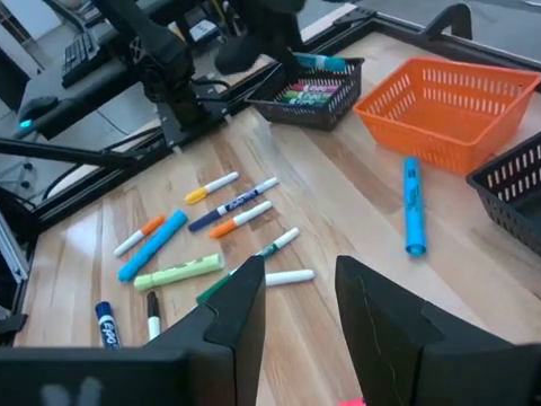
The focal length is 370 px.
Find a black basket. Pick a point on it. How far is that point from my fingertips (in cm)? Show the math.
Where the fingertips would meet: at (300, 267), depth ~ 10.9 cm
Black basket: at (320, 117), depth ~ 49.5 cm
Ahead = object depth - fingertip depth = 49.5 - 10.9 = 38.6 cm
Right of the fingertips ~ 6.5 cm
Down from the fingertips ~ -13.6 cm
Straight-line distance = sqrt(ahead**2 + right**2 + down**2) = sqrt(38.6**2 + 6.5**2 + (-13.6)**2) = 41.4 cm
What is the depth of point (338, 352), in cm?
30.9
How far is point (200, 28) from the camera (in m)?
3.49
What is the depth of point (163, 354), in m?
0.04
